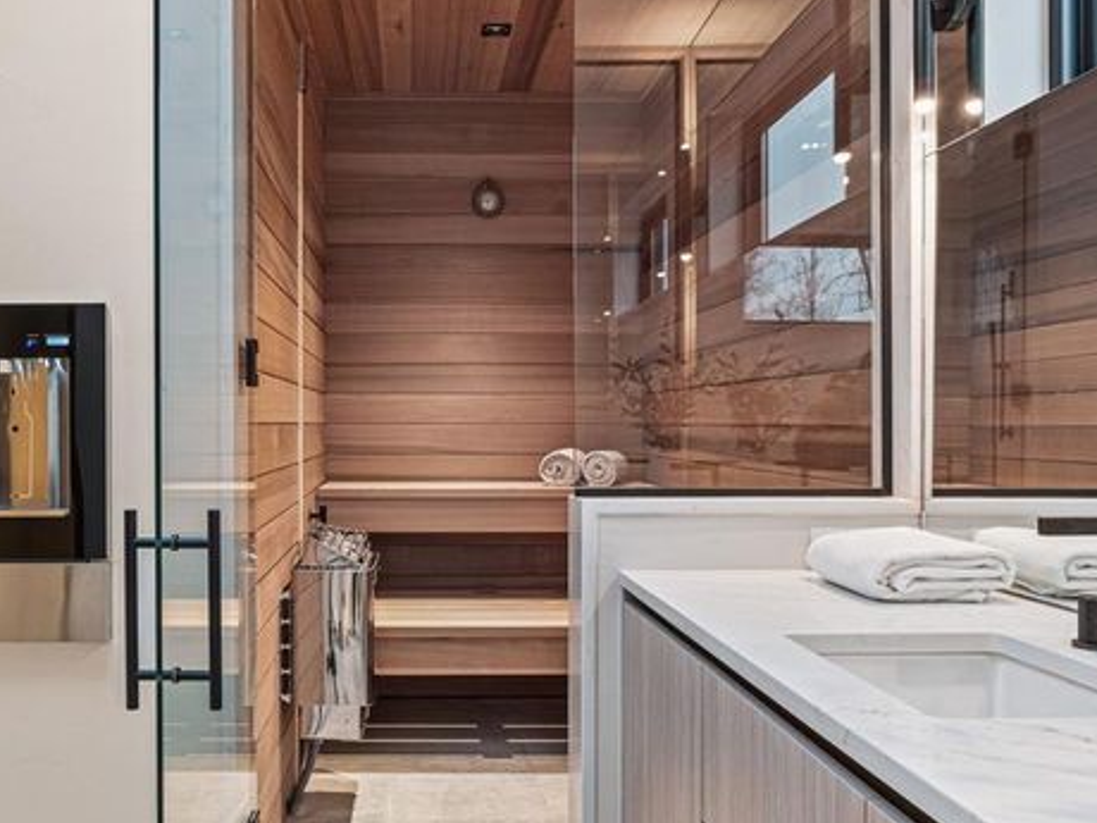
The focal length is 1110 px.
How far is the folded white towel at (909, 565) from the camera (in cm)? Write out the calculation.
Opposite edges: (806, 564), (1011, 565)
True size ~ 34.1 cm
Apparent size = sqrt((1011 - 806)**2 + (565 - 564)**2) = 205 px
Depth = focal length * true size / apparent size = 1110 * 34.1 / 205 = 184.6 cm
